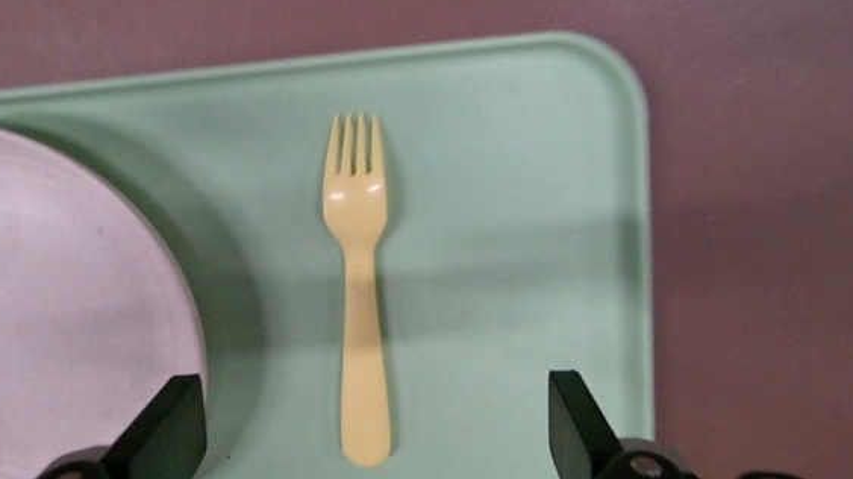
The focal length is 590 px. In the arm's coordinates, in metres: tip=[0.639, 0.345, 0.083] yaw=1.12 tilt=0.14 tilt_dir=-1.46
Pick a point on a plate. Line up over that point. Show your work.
Plate: pixel (49, 285)
Spot straight below the gripper: (410, 275)
Offset right in the picture ≈ -0.161 m
Offset up in the picture ≈ -0.008 m
Picture right, in the arm's axes = (cos(yaw), sin(yaw)) = (cos(1.12), sin(1.12)) = (0.436, 0.900)
Picture up, in the arm's axes = (-sin(yaw), cos(yaw)) = (-0.900, 0.436)
Move = offset right × picture right + offset up × picture up = -0.161 × (0.436, 0.900) + (-0.008) × (-0.900, 0.436) = (-0.063, -0.148) m
Goal = tip + move = (0.639, 0.345) + (-0.063, -0.148) = (0.576, 0.197) m
Distance to move = √((-0.063)² + (-0.148)²) = 0.161 m
Lined up already (within 0.02 m)? 0.161 ≥ 0.02, so no
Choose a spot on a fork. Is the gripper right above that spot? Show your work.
Fork: pixel (359, 285)
Spot straight below the gripper: (410, 275)
Offset right in the picture ≈ -0.021 m
Offset up in the picture ≈ -0.003 m
Picture right, in the arm's axes = (cos(yaw), sin(yaw)) = (cos(1.12), sin(1.12)) = (0.436, 0.900)
Picture up, in the arm's axes = (-sin(yaw), cos(yaw)) = (-0.900, 0.436)
Move = offset right × picture right + offset up × picture up = -0.021 × (0.436, 0.900) + (-0.003) × (-0.900, 0.436) = (-0.006, -0.020) m
Goal = tip + move = (0.639, 0.345) + (-0.006, -0.020) = (0.633, 0.325) m
Distance to move = √((-0.006)² + (-0.020)²) = 0.021 m
Lined up (within 0.02 m)? 0.021 ≥ 0.02, so no
